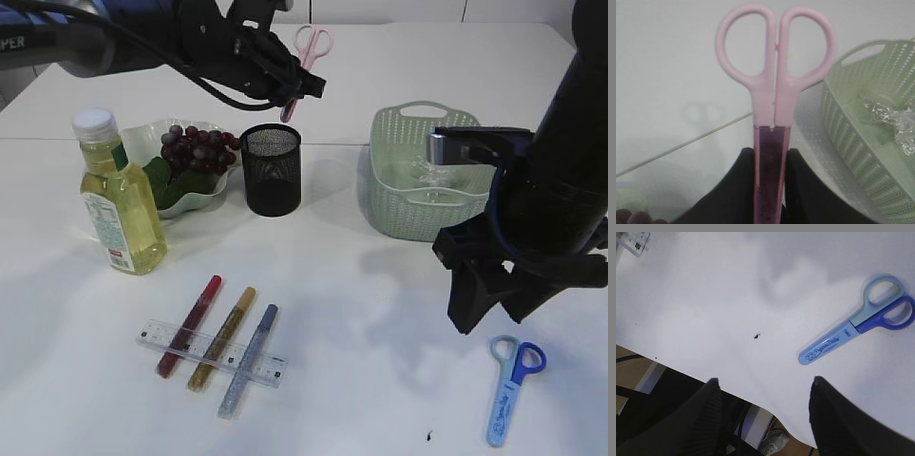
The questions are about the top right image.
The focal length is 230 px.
[INFO] the pink scissors at pixel 774,69 z-depth: 0.100 m
[INFO] the spot at pixel 847,159 z-depth: 0.262 m
[INFO] viewer distance to the spot at pixel 727,97: 0.351 m
[INFO] range the pink scissors at pixel 774,69 to the spot at pixel 847,159: 0.200 m
[INFO] nearer of the spot at pixel 685,141 and the spot at pixel 734,46: the spot at pixel 685,141
[INFO] more remote of the spot at pixel 716,63 and the spot at pixel 683,131: the spot at pixel 716,63
[INFO] the spot at pixel 846,171 camera depth: 0.287 m
